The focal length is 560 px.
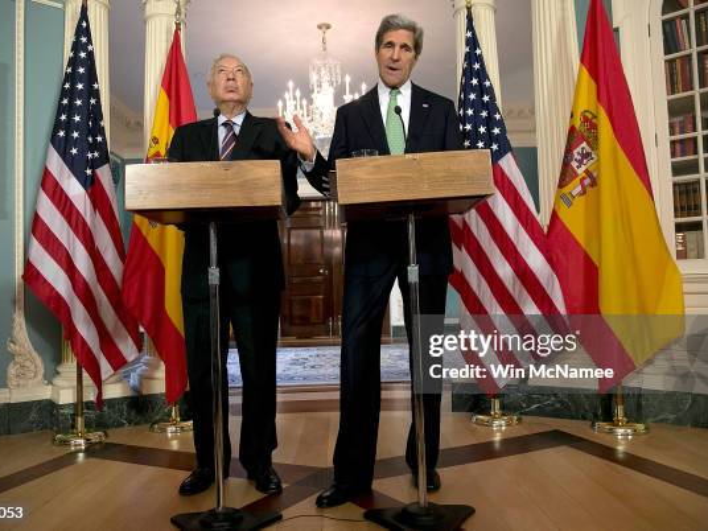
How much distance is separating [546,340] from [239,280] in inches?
73.4

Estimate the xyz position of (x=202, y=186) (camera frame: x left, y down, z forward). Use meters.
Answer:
(0.42, -0.22, 1.54)

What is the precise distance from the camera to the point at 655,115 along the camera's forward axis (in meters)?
3.36

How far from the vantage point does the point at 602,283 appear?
115 inches

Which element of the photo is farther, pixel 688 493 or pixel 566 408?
pixel 566 408

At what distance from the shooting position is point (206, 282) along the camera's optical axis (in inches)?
82.6

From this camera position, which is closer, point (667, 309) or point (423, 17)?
point (667, 309)

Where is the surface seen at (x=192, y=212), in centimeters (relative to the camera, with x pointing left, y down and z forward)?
(47, -15, 161)

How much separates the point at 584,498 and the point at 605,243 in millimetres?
1393

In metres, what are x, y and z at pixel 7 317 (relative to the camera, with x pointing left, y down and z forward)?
(2.01, 0.30, 3.20)

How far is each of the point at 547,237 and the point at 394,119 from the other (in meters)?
1.42

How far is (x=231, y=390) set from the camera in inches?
186

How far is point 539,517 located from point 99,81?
331 cm

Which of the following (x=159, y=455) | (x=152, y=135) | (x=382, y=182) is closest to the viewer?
(x=382, y=182)

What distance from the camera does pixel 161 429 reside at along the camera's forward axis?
315 cm

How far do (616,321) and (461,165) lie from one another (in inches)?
72.8

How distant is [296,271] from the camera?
27.0ft

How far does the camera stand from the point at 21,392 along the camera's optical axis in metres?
3.19

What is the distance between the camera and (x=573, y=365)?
10.9 feet

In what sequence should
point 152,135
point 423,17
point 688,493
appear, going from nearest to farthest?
point 688,493, point 152,135, point 423,17

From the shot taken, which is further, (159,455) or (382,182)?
(159,455)

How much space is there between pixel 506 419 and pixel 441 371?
1356 millimetres

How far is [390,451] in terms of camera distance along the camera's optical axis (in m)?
2.68
